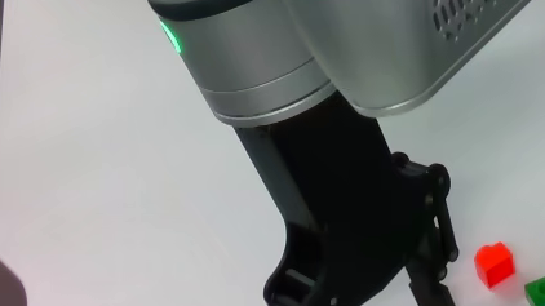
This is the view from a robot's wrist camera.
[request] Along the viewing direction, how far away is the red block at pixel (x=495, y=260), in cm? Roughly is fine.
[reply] 36 cm
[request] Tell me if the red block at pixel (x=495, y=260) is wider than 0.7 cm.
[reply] yes
